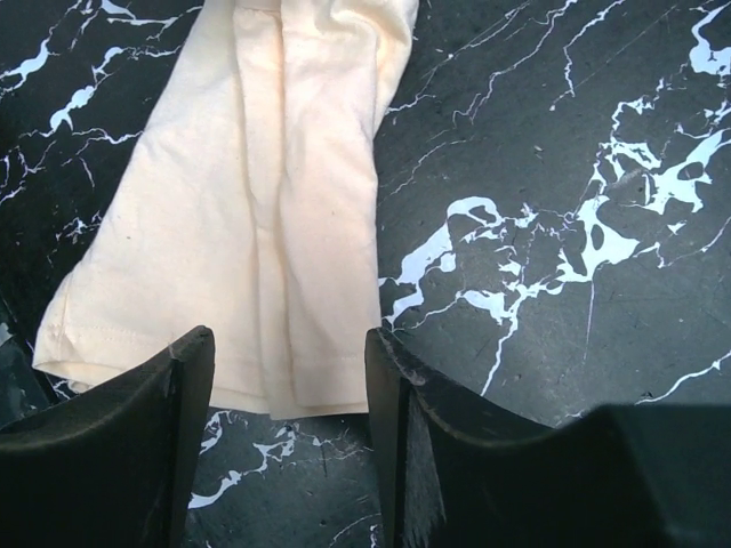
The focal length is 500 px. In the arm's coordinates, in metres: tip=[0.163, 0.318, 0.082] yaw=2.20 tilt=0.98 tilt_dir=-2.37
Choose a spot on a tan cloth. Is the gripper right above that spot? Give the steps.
Tan cloth: pixel (232, 250)
Spot straight below the gripper: (313, 334)
Offset right in the image: about -0.039 m
Offset up in the image: about 0.037 m
Image right, in the arm's axes = (cos(yaw), sin(yaw)) = (cos(2.20), sin(2.20)) = (-0.589, 0.808)
Image up, in the arm's axes = (-sin(yaw), cos(yaw)) = (-0.808, -0.589)
Move = offset right * image right + offset up * image up = -0.039 * (-0.589, 0.808) + 0.037 * (-0.808, -0.589) = (-0.007, -0.053) m
Target = tip + move = (0.163, 0.318) + (-0.007, -0.053) = (0.156, 0.265) m
Distance to move = sqrt((-0.007)^2 + (-0.053)^2) = 0.053 m
Lined up (within 0.02 m)? 0.053 >= 0.02, so no
